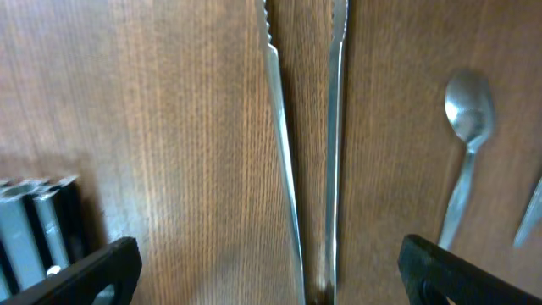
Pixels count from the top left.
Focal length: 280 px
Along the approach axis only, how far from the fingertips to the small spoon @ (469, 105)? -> Around 8.6 cm
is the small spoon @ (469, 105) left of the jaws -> Nope
